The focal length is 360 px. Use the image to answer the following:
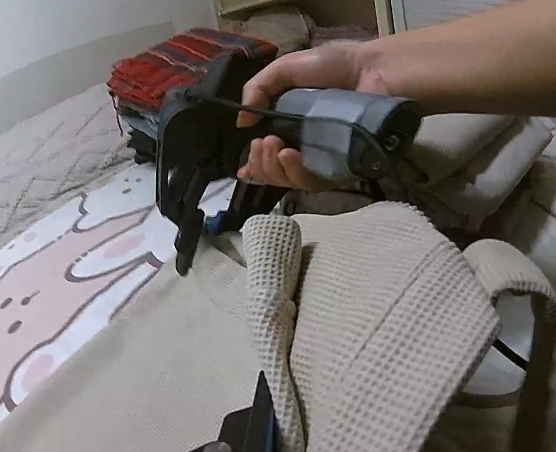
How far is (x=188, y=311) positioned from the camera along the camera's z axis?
304mm

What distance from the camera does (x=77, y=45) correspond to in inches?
41.46

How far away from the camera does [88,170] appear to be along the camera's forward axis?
0.73 metres

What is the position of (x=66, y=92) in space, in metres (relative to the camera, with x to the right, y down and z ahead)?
(-0.756, -0.517, 1.071)

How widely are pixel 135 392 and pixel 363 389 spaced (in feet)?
0.76

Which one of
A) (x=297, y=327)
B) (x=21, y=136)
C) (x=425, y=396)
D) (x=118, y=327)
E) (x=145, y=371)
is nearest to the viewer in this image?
(x=425, y=396)

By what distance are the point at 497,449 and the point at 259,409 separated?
0.15m

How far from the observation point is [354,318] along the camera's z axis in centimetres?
8.1

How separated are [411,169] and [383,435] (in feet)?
0.69

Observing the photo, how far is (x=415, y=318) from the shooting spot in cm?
6.9

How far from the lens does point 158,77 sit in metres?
0.56

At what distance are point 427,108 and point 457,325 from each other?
15.7cm

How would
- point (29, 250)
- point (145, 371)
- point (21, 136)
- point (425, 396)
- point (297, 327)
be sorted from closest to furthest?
point (425, 396) < point (297, 327) < point (145, 371) < point (29, 250) < point (21, 136)

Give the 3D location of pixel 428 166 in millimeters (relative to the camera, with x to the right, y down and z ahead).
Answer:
(103, -45, 233)

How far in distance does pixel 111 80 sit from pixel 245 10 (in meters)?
1.13

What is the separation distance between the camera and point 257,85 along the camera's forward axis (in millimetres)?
208

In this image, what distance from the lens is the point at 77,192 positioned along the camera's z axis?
0.71 meters

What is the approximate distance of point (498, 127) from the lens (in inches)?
10.55

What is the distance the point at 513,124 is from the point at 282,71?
0.24 m

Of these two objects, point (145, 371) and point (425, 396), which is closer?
point (425, 396)

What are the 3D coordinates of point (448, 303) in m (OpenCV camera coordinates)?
(0.036, 0.015, 0.069)
